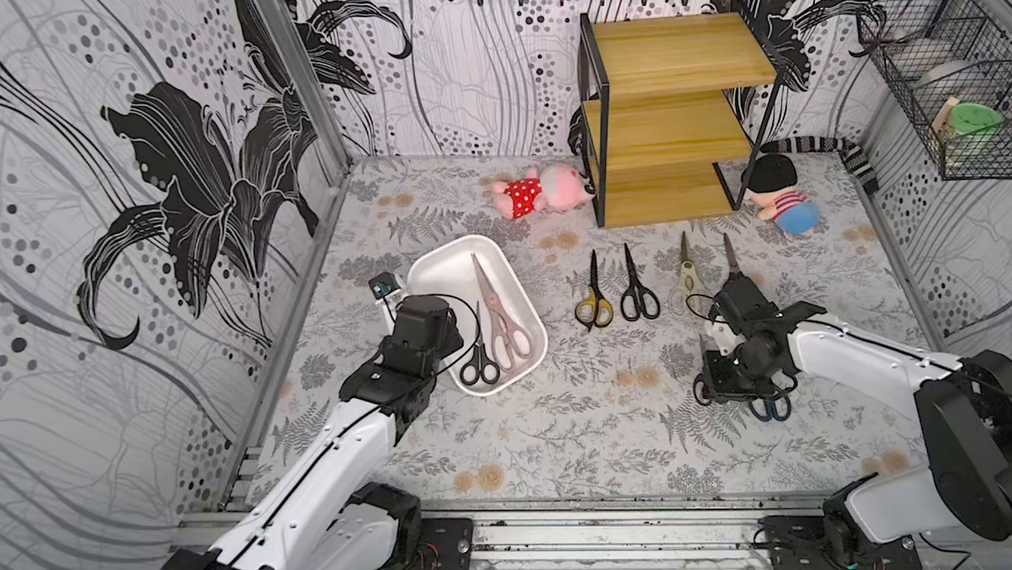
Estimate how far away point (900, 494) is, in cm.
56.3
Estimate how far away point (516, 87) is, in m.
1.134
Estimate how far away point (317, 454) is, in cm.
51.0
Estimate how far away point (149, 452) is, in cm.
73.0
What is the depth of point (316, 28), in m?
1.027
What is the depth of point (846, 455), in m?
0.828
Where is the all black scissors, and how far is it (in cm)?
(638, 300), 100.3 cm
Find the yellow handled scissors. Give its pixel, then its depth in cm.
(596, 311), 98.0 cm
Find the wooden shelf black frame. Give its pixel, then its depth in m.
(675, 111), 1.093 m
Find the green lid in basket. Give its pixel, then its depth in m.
(965, 118), 0.812 m
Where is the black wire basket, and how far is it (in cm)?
(993, 92), 90.1 cm
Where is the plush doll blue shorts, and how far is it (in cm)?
(771, 179), 108.8 cm
